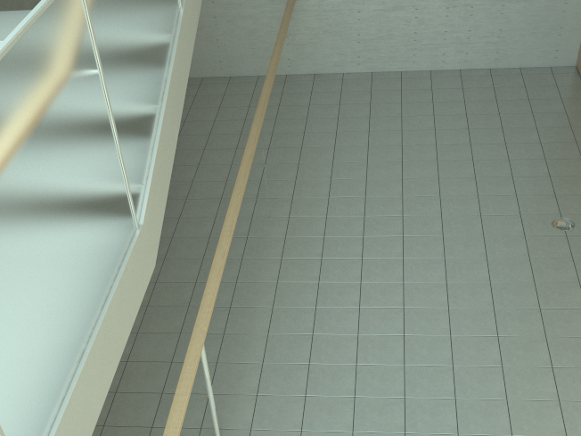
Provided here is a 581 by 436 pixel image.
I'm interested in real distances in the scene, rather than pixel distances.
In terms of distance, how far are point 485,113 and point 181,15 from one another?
462 cm

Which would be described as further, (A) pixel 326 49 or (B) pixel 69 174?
(A) pixel 326 49

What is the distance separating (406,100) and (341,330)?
3.91 metres

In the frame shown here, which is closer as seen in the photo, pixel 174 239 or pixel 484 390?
pixel 484 390

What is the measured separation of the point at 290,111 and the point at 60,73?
601cm

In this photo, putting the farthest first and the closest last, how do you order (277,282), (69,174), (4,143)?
(277,282) > (69,174) > (4,143)

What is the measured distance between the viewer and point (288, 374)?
508cm

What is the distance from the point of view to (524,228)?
6463mm

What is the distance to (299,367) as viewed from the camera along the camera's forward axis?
513 centimetres

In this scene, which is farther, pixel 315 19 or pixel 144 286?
pixel 315 19

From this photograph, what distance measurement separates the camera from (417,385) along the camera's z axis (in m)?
4.90

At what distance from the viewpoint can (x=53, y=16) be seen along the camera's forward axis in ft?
9.14

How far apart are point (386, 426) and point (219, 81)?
229 inches

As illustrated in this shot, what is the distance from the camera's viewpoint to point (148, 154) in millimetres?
3775

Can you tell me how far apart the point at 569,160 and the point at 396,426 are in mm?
3786

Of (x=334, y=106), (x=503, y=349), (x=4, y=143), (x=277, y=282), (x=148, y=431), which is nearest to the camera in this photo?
(x=4, y=143)

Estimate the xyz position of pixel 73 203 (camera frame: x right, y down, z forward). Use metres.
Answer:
(-0.76, -0.04, 2.81)

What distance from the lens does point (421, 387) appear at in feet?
16.0

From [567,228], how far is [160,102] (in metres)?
3.79

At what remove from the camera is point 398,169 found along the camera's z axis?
24.5 ft

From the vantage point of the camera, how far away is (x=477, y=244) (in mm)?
6303

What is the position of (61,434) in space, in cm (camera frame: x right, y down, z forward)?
(-78, 70, 247)

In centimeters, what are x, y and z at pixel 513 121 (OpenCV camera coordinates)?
(220, -89, 815)
